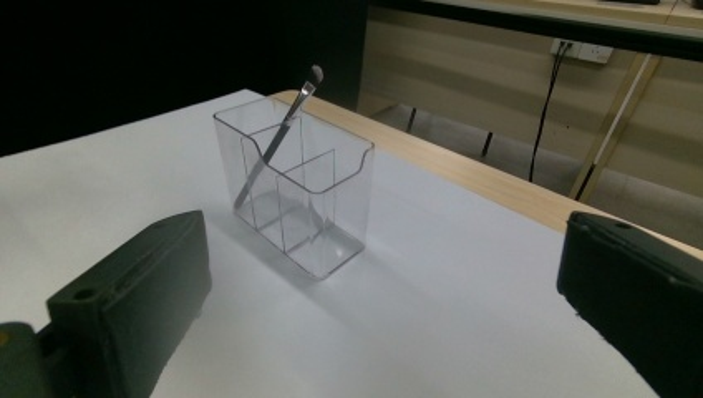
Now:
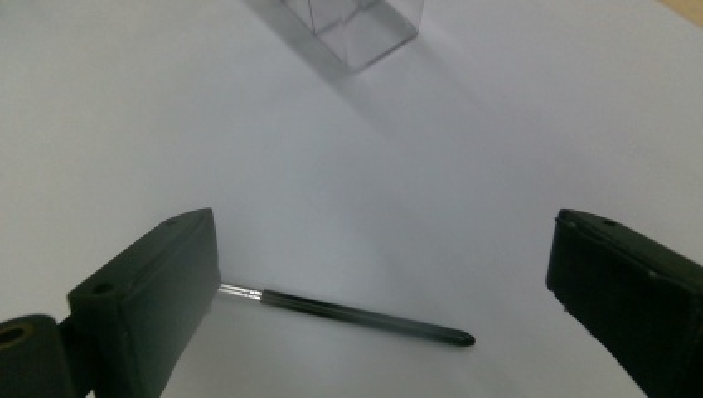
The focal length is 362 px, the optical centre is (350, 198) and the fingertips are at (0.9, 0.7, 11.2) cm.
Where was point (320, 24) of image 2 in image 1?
[289, 245]
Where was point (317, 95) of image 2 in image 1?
[290, 301]
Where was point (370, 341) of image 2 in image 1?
out of view
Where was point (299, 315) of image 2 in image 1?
out of view
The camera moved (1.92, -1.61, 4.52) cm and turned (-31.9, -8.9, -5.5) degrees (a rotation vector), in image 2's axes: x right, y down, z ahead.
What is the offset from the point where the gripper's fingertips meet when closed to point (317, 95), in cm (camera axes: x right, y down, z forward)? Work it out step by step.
Same point in image 1: (290, 301)
Lens distortion: small
Corrected for the turn = (290, 301) rotated by (31.9, 8.9, 5.5) degrees = (348, 90)
Shift in x = 348 - 317 = 31 px
Pixels from centre = 348 - 350 = -2 px
Depth = (focal length × move right - pixels from centre × move ahead) / shift = (362 × 1.92 - (-2) × 4.52) / 31 = (695.04 - (-9.04)) / 31 = 704.08 / 31 = 22.7 cm
Right of the camera = (x - centre x) × depth / focal length = (317 - 350) × 22.7 / 362 = -2.1 cm
Down from the camera = (y - centre y) × depth / focal length = (95 - 198) × 22.7 / 362 = -6.5 cm
From the fingertips = (right, down, depth) - fingertips = (-2.1, -6.5, 22.7) - (0.9, 0.7, 11.2) = (-3.0, -7.2, 11.5) cm
If I closed now, would that point be between the fingertips? no
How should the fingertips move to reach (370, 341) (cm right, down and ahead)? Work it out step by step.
Same point in image 1: out of view, so can't triangulate
Depth ≈ 16.9 cm
Right of the camera = (x - centre x) × depth / focal length = (370 - 350) × 16.9 / 362 = 0.9 cm
Down from the camera = (y - centre y) × depth / focal length = (341 - 198) × 16.9 / 362 = 6.7 cm
From the fingertips = (right, down, depth) - fingertips = (0.9, 6.7, 16.9) - (0.9, 0.7, 11.2) = (0.0, 6.0, 5.7) cm
If I closed now, would that point be between the fingertips? no
